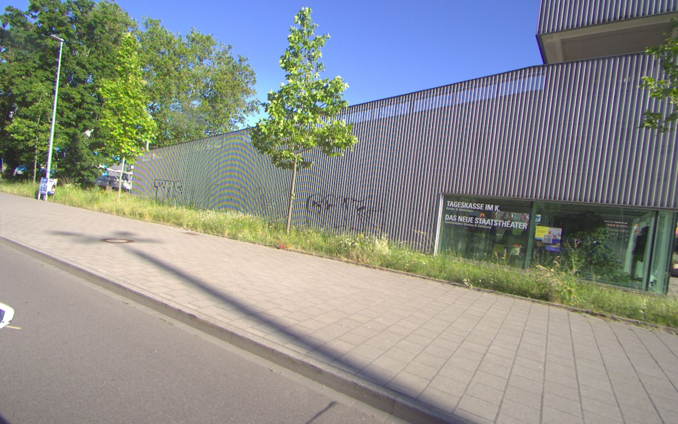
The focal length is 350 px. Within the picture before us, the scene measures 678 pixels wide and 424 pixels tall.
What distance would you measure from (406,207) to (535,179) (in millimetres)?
5265

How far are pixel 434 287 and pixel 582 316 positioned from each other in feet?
8.81

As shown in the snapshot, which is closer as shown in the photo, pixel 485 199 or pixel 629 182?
pixel 629 182

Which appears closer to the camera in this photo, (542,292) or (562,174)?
(542,292)

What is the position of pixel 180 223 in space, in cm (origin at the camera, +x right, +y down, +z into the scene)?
(-647, 6, 1410)

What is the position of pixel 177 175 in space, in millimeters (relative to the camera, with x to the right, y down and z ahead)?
(-13021, -3491, 27766)

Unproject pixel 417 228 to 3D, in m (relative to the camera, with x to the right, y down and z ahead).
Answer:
(3.46, 0.28, 15.58)

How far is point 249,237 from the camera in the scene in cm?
1174

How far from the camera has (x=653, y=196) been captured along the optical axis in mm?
10993

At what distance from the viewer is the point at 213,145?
81.9 ft

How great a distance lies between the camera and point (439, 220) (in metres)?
15.0

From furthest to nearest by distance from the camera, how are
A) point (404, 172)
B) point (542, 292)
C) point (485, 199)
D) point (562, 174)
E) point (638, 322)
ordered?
1. point (404, 172)
2. point (485, 199)
3. point (562, 174)
4. point (542, 292)
5. point (638, 322)

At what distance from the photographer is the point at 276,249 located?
10.4 meters

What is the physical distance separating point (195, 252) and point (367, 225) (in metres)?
9.84

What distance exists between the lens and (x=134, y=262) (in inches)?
267

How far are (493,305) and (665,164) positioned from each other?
912 cm

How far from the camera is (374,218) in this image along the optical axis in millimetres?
16936

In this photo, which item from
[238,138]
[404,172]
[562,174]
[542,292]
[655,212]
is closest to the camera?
[542,292]

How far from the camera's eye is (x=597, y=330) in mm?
5582

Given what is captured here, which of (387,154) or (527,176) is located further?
(387,154)

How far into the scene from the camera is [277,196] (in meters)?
21.0

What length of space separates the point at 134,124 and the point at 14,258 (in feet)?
42.9

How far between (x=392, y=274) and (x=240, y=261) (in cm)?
365
